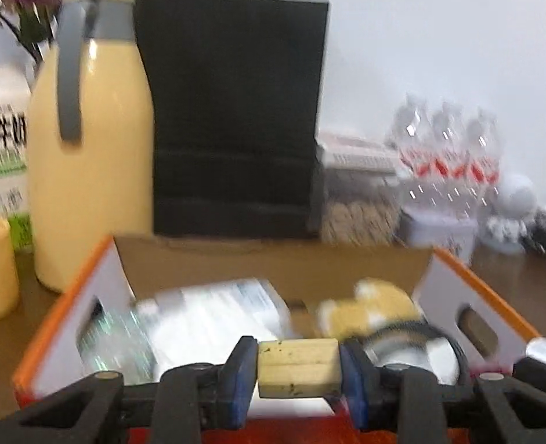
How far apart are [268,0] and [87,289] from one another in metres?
0.387

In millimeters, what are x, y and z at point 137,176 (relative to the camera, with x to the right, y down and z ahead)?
(-136, -47, 419)

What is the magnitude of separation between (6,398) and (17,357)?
5.1 centimetres

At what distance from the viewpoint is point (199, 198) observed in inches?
21.39

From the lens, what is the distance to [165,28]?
0.488m

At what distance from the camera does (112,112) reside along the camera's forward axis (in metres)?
0.377

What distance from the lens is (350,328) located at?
0.298 m

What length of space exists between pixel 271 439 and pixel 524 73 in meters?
0.715

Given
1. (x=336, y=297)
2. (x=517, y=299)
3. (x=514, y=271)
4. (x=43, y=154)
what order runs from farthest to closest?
(x=514, y=271) → (x=517, y=299) → (x=336, y=297) → (x=43, y=154)

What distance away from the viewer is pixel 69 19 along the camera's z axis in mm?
305

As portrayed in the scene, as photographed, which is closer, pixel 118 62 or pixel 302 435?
pixel 302 435

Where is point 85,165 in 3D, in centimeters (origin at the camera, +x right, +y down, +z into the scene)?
(-17.5, -5.4, 37.5)

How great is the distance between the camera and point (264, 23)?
0.486m

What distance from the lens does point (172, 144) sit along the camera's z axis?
0.528 m

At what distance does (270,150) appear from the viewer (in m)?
0.529

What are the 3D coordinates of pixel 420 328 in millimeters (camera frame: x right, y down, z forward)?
(102, 74, 282)

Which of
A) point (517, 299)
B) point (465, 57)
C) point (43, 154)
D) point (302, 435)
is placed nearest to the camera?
point (302, 435)

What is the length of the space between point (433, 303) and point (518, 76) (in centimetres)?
47.9

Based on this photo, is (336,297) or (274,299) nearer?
(274,299)

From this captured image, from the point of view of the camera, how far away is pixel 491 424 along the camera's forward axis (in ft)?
0.236

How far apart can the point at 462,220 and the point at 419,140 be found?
0.142 meters

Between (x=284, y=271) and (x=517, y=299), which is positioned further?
(x=517, y=299)

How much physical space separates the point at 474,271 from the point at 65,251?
0.519 m
